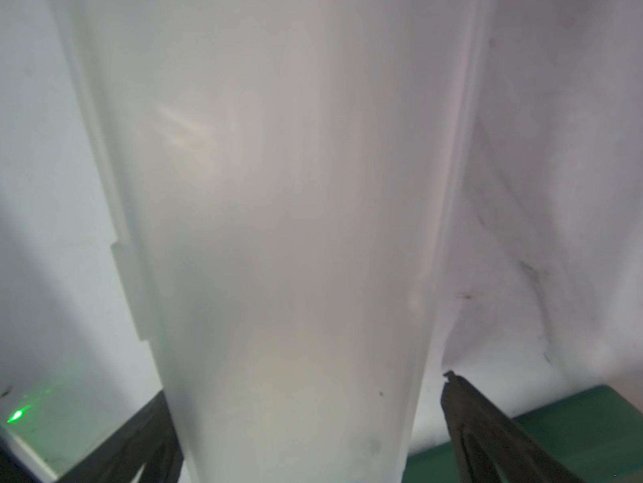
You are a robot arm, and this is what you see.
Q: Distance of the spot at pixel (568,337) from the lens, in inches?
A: 4.0 in
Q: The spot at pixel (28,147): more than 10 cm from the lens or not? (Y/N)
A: N
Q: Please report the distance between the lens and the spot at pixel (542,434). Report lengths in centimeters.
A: 10.7 cm
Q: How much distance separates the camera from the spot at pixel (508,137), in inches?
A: 2.8 in
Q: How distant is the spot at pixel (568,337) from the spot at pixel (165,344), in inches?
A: 5.7 in
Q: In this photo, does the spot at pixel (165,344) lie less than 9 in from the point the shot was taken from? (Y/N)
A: Y
